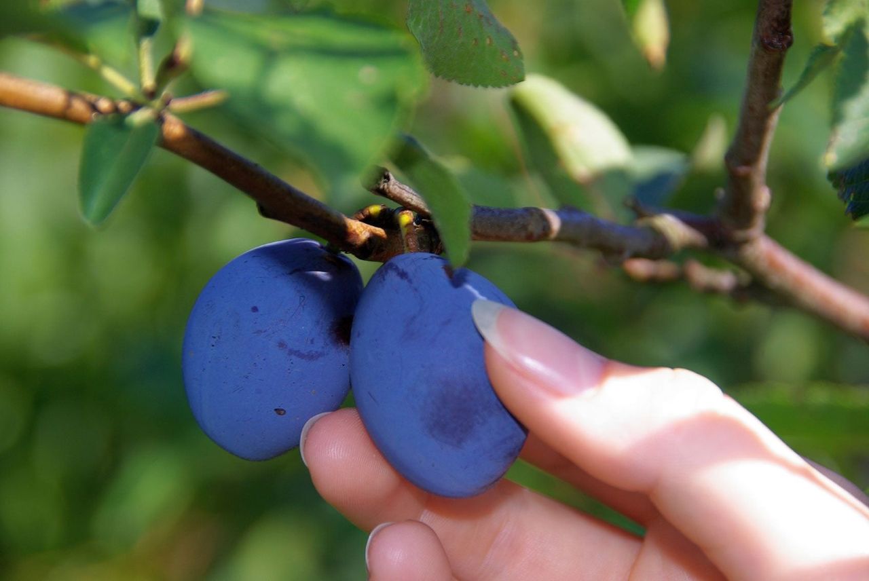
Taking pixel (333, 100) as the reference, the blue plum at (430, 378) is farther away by 0.04 m.
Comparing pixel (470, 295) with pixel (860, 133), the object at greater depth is pixel (470, 295).
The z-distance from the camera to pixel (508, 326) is 0.17 m.
